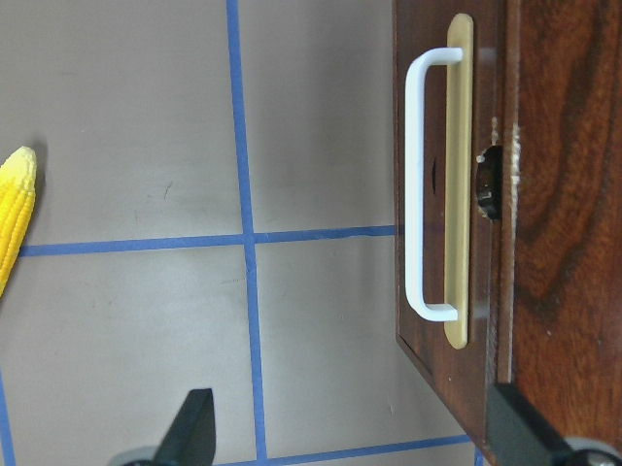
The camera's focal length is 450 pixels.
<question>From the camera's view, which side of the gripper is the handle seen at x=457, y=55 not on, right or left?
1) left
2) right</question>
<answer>1) left</answer>
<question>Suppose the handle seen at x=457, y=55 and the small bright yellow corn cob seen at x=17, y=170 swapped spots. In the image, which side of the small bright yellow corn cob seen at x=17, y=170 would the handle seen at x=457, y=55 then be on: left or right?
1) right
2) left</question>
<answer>2) left</answer>
